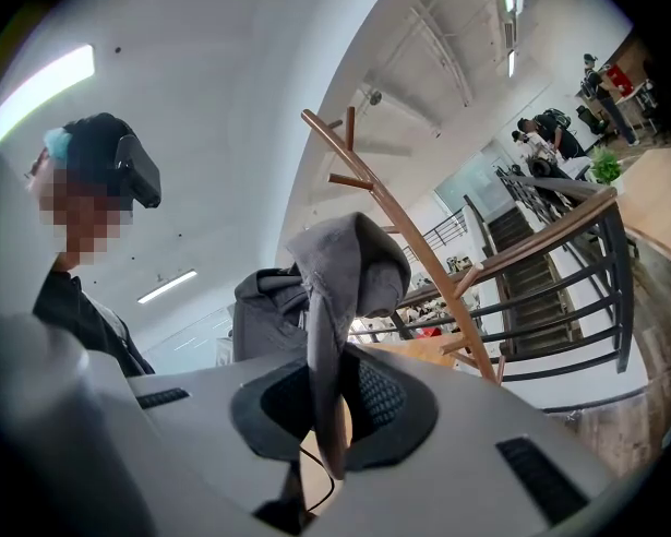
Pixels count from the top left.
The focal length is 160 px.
Q1. Need to know the nearer one: pixel (332,242) or pixel (372,367).
A1. Pixel (372,367) is in front.

Q2. Work out how far the cap at (322,350) is from the camera's viewpoint. (in centimeters)
A2. The cap at (322,350) sits about 8.3 cm away.

Q3. Give the depth of pixel (334,330) relative to the camera. (in centimeters)
A3. About 8.9 cm.

Q4. So how far away from us is pixel (415,405) in this picture? (in centimeters)
A4. Close to 4.7 cm.

Q5. I want to know how far pixel (342,326) is from the camera. (in centimeters)
A5. It's about 9.1 cm away.

Q6. Length of the straight line joining the cap at (322,350) and pixel (332,242)? (in centimeters)
A6. Straight line: 6.2 cm.

Q7. Range to pixel (348,259)? (in centimeters)
A7. Approximately 9.9 cm.

